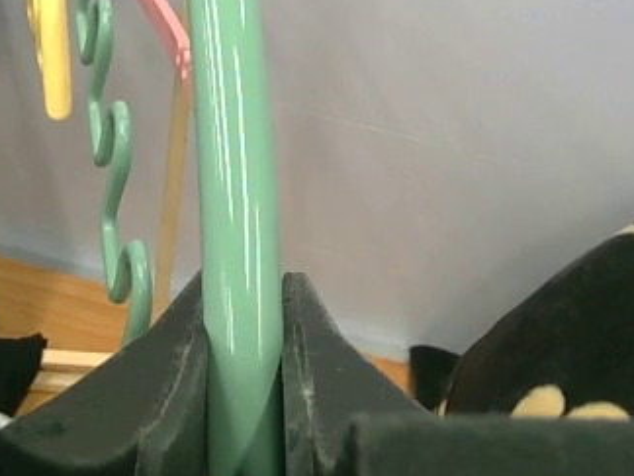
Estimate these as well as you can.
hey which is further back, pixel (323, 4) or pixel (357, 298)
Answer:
pixel (357, 298)
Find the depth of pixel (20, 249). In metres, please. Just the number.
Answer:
0.828
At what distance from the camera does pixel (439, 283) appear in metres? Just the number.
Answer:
0.783
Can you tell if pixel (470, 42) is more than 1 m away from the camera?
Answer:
no
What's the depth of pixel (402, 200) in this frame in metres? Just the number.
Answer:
0.737
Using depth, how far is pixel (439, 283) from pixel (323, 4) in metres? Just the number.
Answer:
0.305
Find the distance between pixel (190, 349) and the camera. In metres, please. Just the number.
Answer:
0.102
